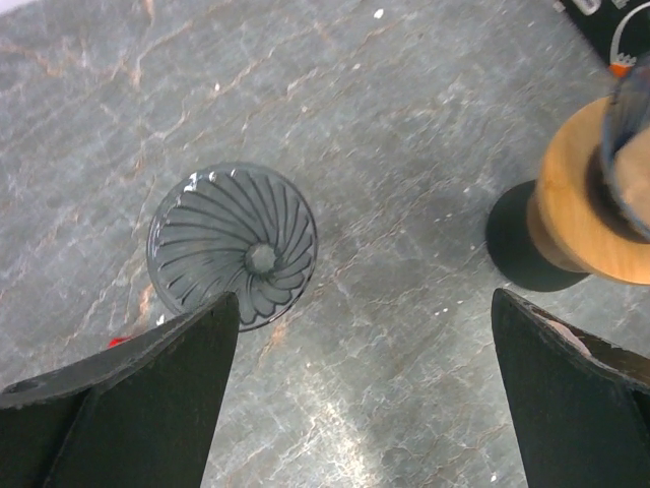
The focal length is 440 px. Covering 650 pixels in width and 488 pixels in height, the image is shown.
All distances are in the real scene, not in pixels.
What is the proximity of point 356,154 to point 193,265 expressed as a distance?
16.0 centimetres

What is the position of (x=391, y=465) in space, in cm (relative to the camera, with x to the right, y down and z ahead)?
(5.1, 17.0, 33.2)

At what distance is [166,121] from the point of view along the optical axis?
394 mm

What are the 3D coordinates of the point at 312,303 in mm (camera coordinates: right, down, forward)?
(-9, 48, 357)

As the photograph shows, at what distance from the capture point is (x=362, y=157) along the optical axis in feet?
1.217

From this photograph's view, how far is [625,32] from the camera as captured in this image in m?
0.324

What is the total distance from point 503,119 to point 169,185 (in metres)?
0.290

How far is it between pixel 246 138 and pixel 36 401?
33.8 cm

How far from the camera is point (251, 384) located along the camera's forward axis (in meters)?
0.352

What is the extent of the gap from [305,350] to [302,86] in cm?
22.4

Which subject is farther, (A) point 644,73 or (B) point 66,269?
(B) point 66,269

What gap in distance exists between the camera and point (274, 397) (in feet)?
1.145

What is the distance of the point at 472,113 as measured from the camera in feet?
1.203

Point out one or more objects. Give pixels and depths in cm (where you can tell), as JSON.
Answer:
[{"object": "clear ribbed dripper", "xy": [233, 245]}, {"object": "stand dripper", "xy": [581, 218], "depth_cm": 20.6}]

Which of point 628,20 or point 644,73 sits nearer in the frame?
point 644,73

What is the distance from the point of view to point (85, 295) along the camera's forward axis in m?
0.378

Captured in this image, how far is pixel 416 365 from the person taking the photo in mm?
341

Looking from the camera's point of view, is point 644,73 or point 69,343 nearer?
point 644,73
